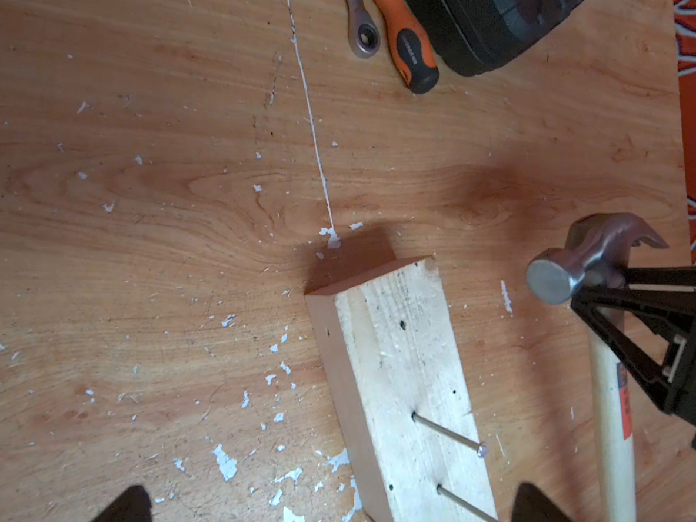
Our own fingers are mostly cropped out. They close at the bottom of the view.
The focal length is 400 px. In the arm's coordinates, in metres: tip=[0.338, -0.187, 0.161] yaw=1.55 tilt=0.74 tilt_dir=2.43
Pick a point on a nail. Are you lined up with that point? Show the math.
Nail: pixel (479, 448)
Where the gripper would land, going straight down: (201, 398)
Gap right in the picture ≈ 0.113 m
Gap up in the picture ≈ -0.019 m
Picture right, in the arm's axes = (cos(yaw), sin(yaw)) = (cos(1.55), sin(1.55)) = (0.021, 1.000)
Picture up, in the arm's axes = (-sin(yaw), cos(yaw)) = (-1.000, 0.021)
Move = gap right × picture right + gap up × picture up = 0.113 × (0.021, 1.000) + (-0.019) × (-1.000, 0.021) = (0.021, 0.113) m
Goal = tip + move = (0.338, -0.187) + (0.021, 0.113) = (0.359, -0.074) m
Distance to move = √(0.021² + 0.113²) = 0.115 m
Lined up (within 0.02 m)? 0.115 ≥ 0.02, so no
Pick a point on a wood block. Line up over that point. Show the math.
Wood block: pixel (380, 315)
Where the gripper would land, going straight down: (201, 398)
Gap right in the picture ≈ 0.091 m
Gap up in the picture ≈ 0.042 m
Picture right, in the arm's axes = (cos(yaw), sin(yaw)) = (cos(1.55), sin(1.55)) = (0.021, 1.000)
Picture up, in the arm's axes = (-sin(yaw), cos(yaw)) = (-1.000, 0.021)
Move = gap right × picture right + gap up × picture up = 0.091 × (0.021, 1.000) + 0.042 × (-1.000, 0.021) = (-0.040, 0.092) m
Goal = tip + move = (0.338, -0.187) + (-0.040, 0.092) = (0.298, -0.095) m
Distance to move = √((-0.040)² + 0.092²) = 0.100 m
Lined up before moving (within 0.02 m)? 0.100 ≥ 0.02, so no
